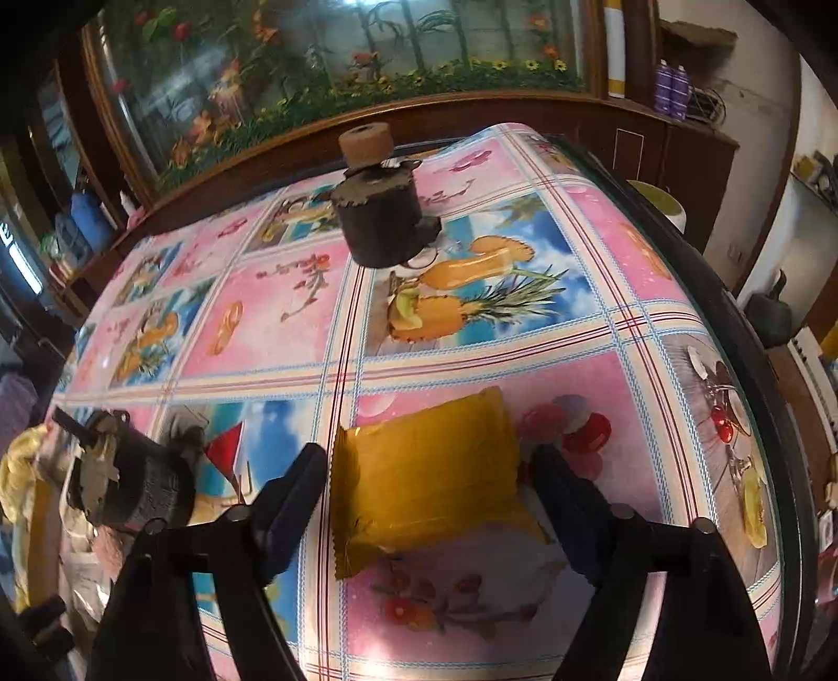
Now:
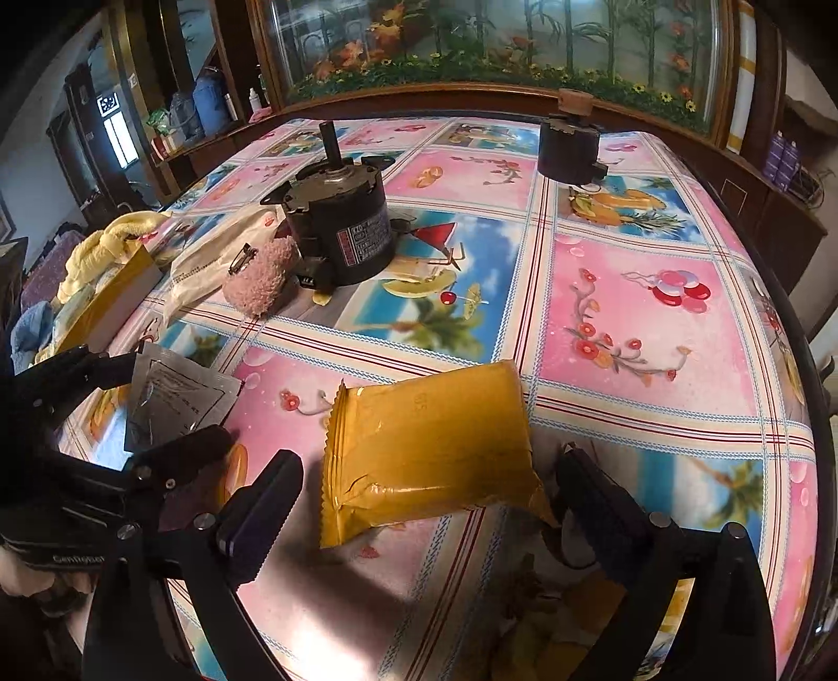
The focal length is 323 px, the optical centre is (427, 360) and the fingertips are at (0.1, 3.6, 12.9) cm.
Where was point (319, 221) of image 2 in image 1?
[109, 515]
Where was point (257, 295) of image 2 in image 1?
[114, 568]
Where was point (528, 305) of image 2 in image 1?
[322, 569]
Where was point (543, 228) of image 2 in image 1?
[342, 394]
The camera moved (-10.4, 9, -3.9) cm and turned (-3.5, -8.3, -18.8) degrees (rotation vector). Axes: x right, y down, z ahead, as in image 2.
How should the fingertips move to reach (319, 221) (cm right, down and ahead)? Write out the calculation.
Match in image 1: (109, 515)
Lens distortion: too large to triangulate
Estimated depth ≈ 14.4 cm
Right of the camera ≈ -5.4 cm
Down from the camera ≈ -6.9 cm
From the fingertips = (right, down, depth) − fingertips = (-5.4, -6.9, 14.4) − (0.1, 3.6, 12.9) = (-5.5, -10.5, 1.5) cm
Would closing now pinch that exact spot? no
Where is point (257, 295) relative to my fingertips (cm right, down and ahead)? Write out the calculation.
Match in image 1: (114, 568)
Lens distortion: too large to triangulate
Estimated depth ≈ 15.8 cm
Right of the camera ≈ -9.3 cm
Down from the camera ≈ -3.6 cm
From the fingertips = (right, down, depth) − fingertips = (-9.3, -3.6, 15.8) − (0.1, 3.6, 12.9) = (-9.4, -7.2, 2.9) cm
Would closing now pinch that exact spot? no
